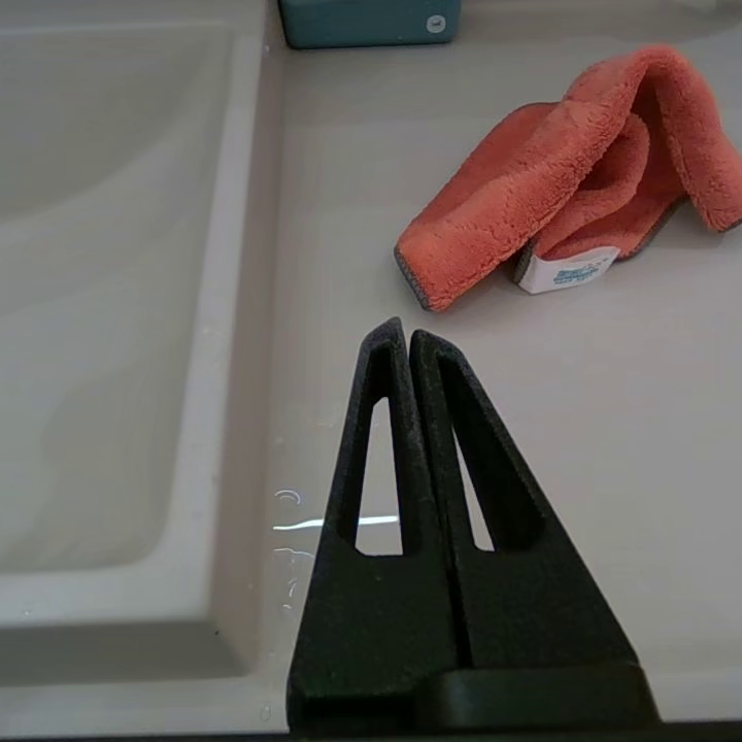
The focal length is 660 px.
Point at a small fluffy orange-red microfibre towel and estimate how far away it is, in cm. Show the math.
Pixel: (571, 183)
Endpoints: (419, 213), (722, 129)
Size in the image = √((722 − 419)² + (213 − 129)²) = 314 px
True size ≈ 14.3 cm
Depth = focal length × true size ÷ size in the image = 660 × 14.3 ÷ 314 = 30.1 cm
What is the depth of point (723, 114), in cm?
40.9
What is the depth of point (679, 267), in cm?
33.7
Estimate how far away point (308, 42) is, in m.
0.47
